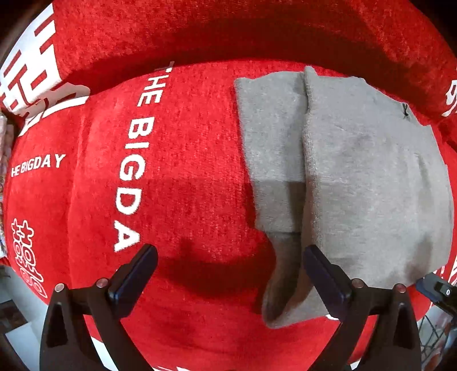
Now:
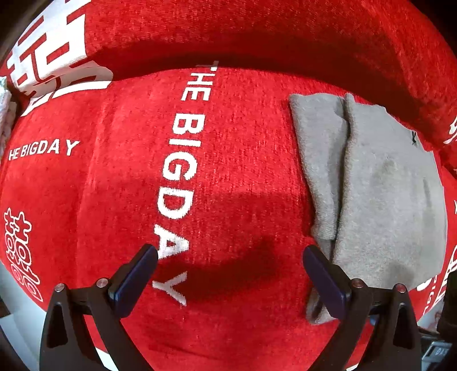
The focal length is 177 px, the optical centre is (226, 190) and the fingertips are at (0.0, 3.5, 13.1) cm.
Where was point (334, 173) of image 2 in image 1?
[285, 156]
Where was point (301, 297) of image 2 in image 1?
[252, 293]
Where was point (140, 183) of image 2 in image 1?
[104, 186]
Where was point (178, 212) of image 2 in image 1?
[130, 208]
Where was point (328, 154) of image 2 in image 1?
[277, 135]
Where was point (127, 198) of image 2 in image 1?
[96, 199]
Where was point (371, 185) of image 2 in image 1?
[336, 165]
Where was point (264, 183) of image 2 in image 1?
[203, 175]
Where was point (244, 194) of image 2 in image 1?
[183, 187]
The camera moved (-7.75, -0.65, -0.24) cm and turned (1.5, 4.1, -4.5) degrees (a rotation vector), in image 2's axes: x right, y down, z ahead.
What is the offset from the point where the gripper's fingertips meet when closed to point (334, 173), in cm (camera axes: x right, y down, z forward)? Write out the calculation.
In image 1: (285, 156)
Lens distortion: too large to triangulate
Depth by eye ≈ 17.4 cm
Right of the camera ≈ 12.3 cm
Down from the camera ≈ -1.9 cm
From the fingertips = (right, down, depth) - fingertips = (12.3, -1.9, 17.4) - (0.0, 3.5, 13.1) = (12.3, -5.4, 4.3) cm
Between the fingers? no
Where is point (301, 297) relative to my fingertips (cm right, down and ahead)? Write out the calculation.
In image 1: (252, 293)
Lens distortion: too large to triangulate
Depth by eye ≈ 15.7 cm
Right of the camera ≈ 8.3 cm
Down from the camera ≈ 11.8 cm
From the fingertips = (right, down, depth) - fingertips = (8.3, 11.8, 15.7) - (0.0, 3.5, 13.1) = (8.3, 8.3, 2.6) cm
Between the fingers? no
